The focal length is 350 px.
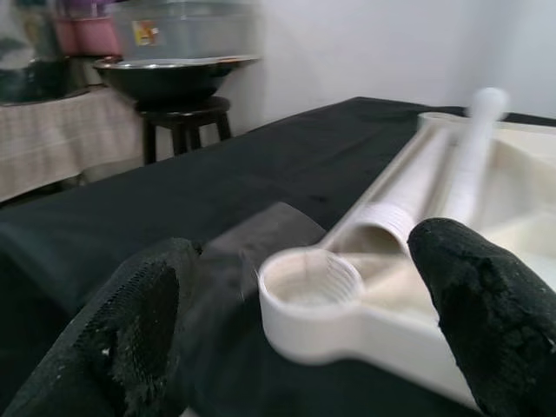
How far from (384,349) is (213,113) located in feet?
2.883

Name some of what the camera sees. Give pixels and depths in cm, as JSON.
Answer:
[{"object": "empty socket", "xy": [308, 281], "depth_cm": 20.9}]

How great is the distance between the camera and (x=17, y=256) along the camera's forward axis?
0.936 feet

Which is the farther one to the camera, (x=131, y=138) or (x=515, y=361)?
(x=131, y=138)

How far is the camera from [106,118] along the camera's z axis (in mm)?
1025

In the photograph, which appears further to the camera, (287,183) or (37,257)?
(287,183)

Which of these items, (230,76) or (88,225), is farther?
(230,76)

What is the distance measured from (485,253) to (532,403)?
0.088ft

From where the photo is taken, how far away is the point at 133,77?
81.2 cm

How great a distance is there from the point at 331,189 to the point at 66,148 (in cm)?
87.3

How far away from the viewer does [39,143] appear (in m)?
0.910

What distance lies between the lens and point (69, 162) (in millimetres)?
975

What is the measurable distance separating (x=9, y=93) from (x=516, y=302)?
1.088 m

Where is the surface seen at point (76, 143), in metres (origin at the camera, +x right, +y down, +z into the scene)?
(-0.568, -0.171, 0.980)

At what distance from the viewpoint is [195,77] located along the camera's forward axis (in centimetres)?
86.3

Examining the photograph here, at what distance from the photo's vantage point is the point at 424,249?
9.2 centimetres

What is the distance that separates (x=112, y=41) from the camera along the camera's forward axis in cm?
92.9

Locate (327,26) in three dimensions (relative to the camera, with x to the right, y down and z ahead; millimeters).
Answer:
(114, -431, 849)
